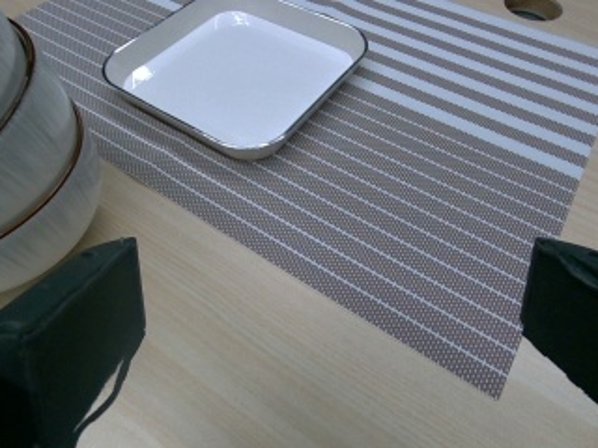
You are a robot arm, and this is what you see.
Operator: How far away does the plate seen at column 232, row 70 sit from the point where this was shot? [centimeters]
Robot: 30.5 centimeters.
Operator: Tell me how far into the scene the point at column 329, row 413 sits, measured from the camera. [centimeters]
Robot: Depth: 17.7 centimeters.
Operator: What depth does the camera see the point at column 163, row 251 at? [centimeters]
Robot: Depth: 22.1 centimeters.
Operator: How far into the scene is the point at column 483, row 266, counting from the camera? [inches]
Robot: 8.5 inches.
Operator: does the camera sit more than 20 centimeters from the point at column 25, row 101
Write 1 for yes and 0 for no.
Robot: 0
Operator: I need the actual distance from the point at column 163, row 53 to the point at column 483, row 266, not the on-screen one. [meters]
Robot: Straight line: 0.276 meters.
